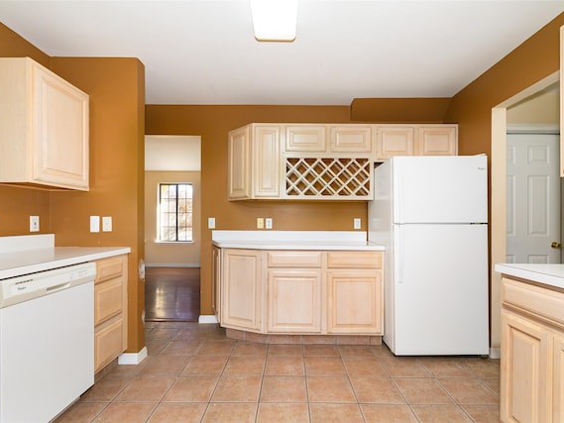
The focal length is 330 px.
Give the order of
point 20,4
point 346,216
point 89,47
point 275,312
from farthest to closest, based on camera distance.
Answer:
point 346,216, point 275,312, point 89,47, point 20,4

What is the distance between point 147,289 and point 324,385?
13.0ft

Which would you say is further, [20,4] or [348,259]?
[348,259]

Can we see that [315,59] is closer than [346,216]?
Yes

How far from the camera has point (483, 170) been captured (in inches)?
108

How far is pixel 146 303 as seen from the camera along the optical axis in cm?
447

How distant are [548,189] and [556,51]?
1532 mm

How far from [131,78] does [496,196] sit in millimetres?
3116

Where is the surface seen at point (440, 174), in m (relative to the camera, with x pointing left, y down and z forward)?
(-1.29, -0.30, 2.74)

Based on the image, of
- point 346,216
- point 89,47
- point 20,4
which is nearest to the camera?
point 20,4

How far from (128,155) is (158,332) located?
179 cm

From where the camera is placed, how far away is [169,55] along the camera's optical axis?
2613mm

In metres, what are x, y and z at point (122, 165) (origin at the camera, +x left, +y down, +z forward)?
(1.26, -0.36, 2.61)

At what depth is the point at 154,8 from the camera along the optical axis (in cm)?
201

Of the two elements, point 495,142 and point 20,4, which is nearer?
point 20,4

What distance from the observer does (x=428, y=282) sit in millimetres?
2738

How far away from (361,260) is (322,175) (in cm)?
99

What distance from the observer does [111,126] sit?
2.61 metres

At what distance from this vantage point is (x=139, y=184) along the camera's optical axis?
2.64 meters

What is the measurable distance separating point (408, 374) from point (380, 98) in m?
2.60

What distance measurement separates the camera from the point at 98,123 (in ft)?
8.55

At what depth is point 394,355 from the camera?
2773 mm

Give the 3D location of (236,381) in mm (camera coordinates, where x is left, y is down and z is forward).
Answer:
(320, 1191, 2328)
